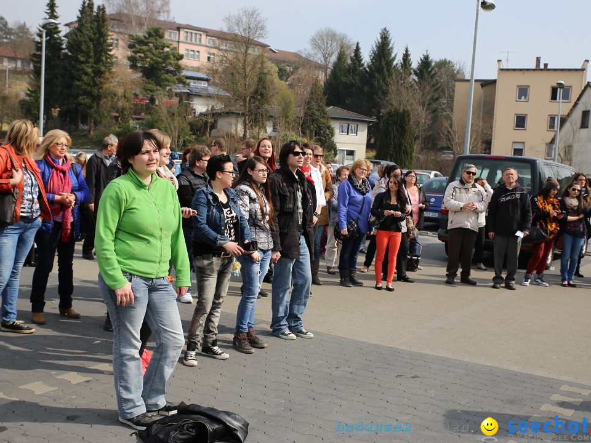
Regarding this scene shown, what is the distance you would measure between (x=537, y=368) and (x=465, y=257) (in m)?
4.93

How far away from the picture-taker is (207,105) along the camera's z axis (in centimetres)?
4882

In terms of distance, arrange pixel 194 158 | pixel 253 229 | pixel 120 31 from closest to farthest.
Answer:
pixel 253 229
pixel 194 158
pixel 120 31

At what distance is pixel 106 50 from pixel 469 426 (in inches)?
2189

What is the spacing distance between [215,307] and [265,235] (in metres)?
0.89

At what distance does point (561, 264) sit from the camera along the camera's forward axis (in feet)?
37.3

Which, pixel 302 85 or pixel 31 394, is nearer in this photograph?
pixel 31 394

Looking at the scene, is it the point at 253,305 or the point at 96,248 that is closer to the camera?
the point at 96,248

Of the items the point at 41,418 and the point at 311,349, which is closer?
the point at 41,418

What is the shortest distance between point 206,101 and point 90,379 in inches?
1822

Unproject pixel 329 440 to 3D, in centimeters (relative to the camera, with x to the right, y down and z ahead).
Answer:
(23, 148, 409)

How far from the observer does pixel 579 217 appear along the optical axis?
11108 mm

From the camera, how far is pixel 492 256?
14.1 meters

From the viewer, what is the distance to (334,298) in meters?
8.95

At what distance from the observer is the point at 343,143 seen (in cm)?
6548

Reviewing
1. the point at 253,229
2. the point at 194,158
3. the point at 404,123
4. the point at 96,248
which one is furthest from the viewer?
the point at 404,123

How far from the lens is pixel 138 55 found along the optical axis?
55960mm

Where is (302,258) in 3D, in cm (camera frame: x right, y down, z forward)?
(8, 41, 667)

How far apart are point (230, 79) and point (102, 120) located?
15.0 m

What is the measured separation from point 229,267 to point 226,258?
0.46 feet

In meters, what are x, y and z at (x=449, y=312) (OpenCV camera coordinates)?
(2.17, 1.28, 8.50)

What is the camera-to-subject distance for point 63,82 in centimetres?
5416

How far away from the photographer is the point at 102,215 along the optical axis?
12.8 ft
